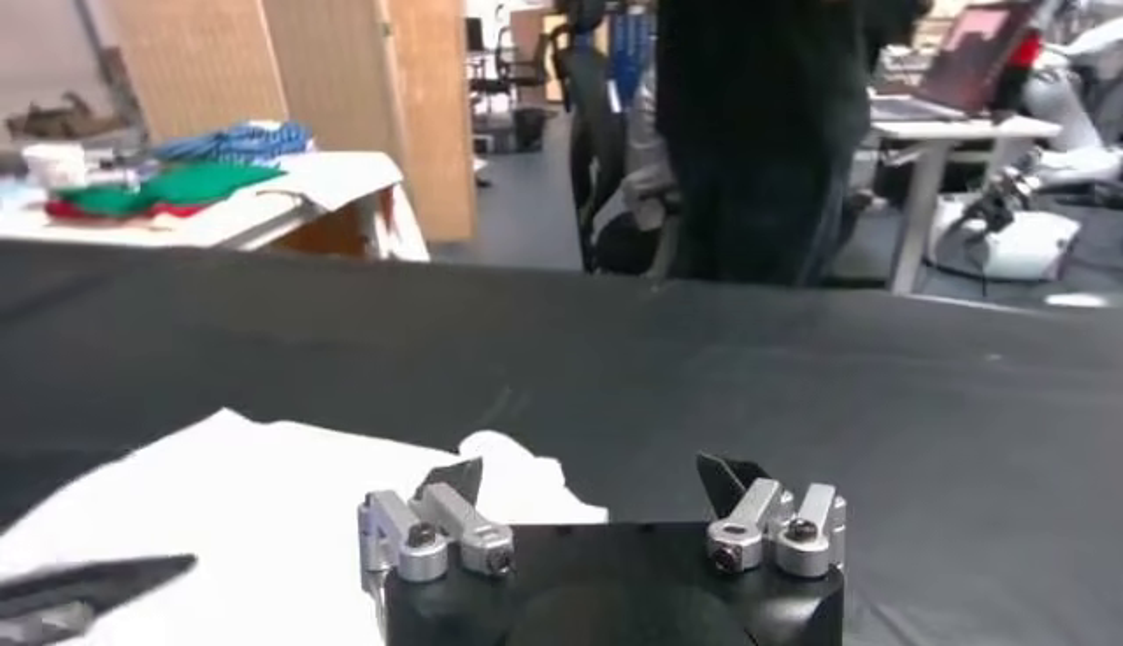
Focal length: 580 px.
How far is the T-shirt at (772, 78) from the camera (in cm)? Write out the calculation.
True size ≈ 31.6 cm
Endpoints: (660, 78), (865, 78)
Size in pixels = 865 - 660 = 205 px
Depth = focal length * true size / size in pixels = 580 * 31.6 / 205 = 89.4 cm
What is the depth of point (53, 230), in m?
0.84
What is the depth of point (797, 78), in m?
0.83
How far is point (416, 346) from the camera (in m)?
0.50
